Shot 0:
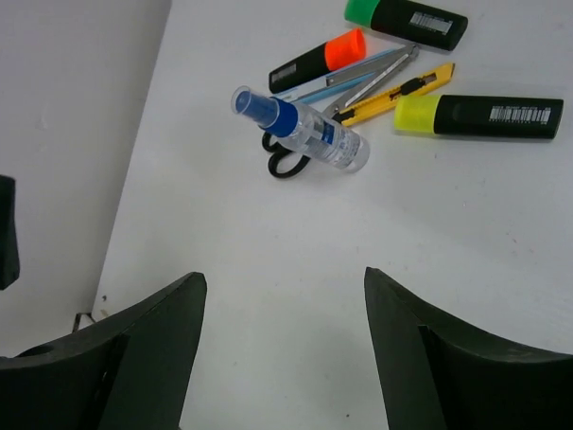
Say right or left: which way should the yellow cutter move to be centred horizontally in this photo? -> left
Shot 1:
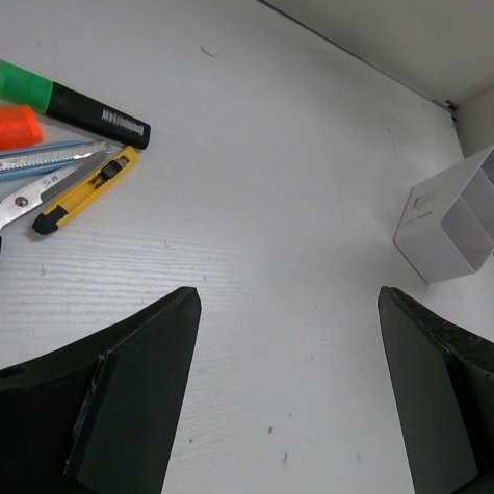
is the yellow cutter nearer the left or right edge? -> left
